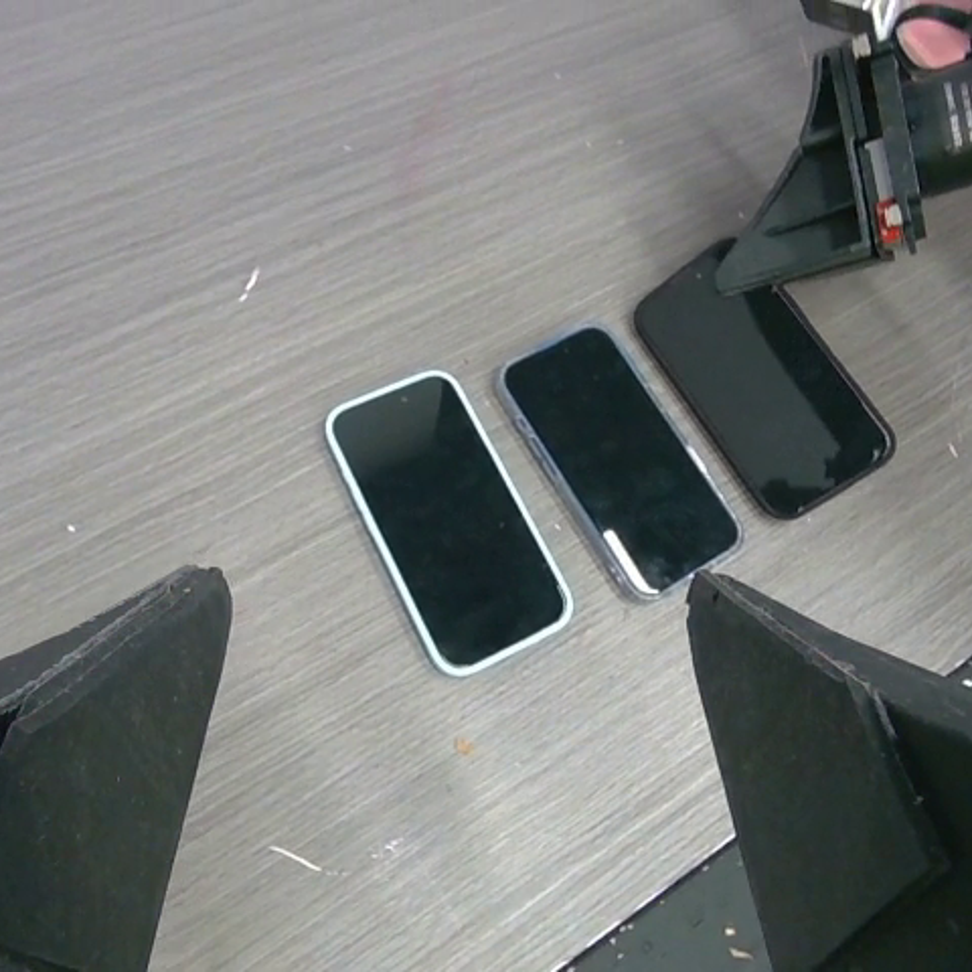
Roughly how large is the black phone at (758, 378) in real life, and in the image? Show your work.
True span ≈ 15.6 cm
Edges: (679, 273), (842, 490)
Span in the image = √((842 - 679)² + (490 - 273)²) = 271 px
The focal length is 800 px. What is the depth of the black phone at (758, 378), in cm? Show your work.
Distance = focal length · true span / span in the image = 800 · 15.6 / 271 = 46.1 cm
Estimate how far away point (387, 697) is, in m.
0.376
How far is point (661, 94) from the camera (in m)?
0.531
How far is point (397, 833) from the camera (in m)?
0.357
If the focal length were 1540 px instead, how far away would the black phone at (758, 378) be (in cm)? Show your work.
Distance = focal length · true span / span in the image = 1540 · 15.6 / 271 = 88.6 cm
